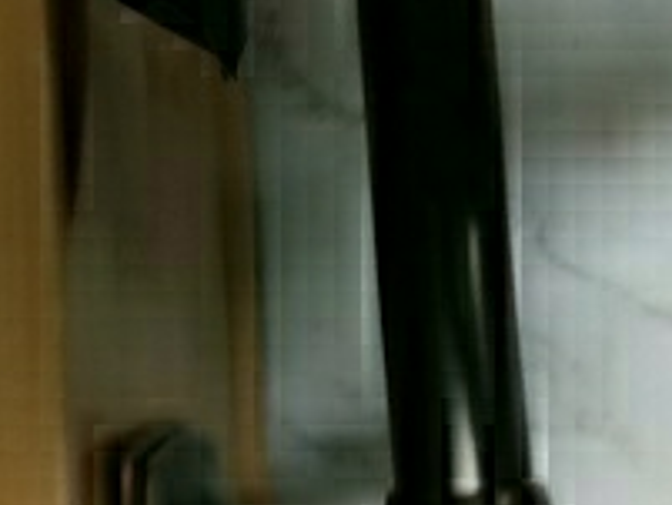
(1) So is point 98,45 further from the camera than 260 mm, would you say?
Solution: nope
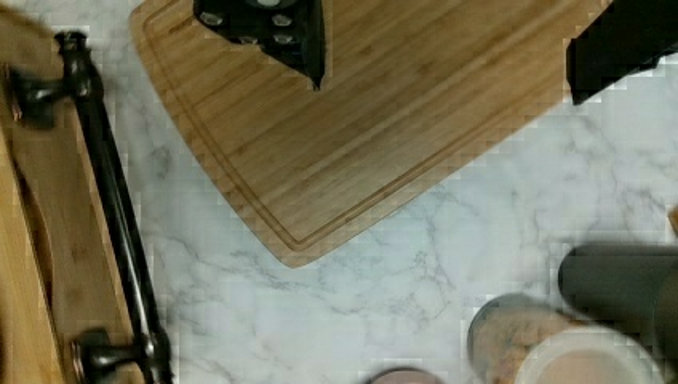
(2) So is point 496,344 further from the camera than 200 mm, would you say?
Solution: yep
